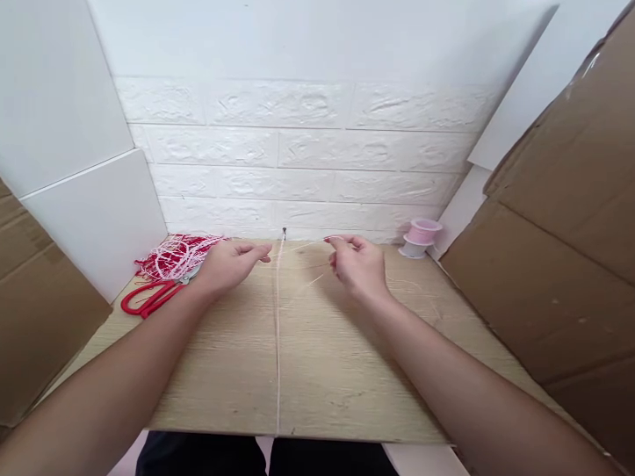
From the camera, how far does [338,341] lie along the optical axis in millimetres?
355

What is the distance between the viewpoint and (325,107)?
1.297 feet

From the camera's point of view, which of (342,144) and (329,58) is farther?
(342,144)

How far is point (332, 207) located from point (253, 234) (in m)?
0.173

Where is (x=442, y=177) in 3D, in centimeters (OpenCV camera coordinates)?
(19.8, -13.0, 49.6)

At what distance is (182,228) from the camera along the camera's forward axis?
52.9cm

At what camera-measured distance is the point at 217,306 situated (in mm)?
381

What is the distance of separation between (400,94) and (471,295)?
1.271ft

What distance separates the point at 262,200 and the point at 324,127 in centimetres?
18.2

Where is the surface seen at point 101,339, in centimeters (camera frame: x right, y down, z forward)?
(-26.7, 16.7, 30.0)

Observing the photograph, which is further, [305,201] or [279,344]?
[305,201]

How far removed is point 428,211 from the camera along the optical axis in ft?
1.798

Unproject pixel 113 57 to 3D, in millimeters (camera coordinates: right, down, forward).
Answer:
(-256, -300, 320)

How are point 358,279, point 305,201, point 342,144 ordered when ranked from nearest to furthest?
point 358,279
point 342,144
point 305,201

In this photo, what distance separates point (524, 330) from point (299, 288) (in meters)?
0.282

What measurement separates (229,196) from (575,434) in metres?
0.528

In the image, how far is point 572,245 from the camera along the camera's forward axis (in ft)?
1.064

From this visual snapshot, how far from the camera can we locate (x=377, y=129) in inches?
16.81

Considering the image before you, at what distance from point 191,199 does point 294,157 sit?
0.212m

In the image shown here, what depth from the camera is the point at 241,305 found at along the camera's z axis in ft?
1.274

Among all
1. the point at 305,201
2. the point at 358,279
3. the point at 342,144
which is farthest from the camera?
the point at 305,201

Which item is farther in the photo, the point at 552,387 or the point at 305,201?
the point at 305,201

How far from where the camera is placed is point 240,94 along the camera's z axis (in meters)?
0.367
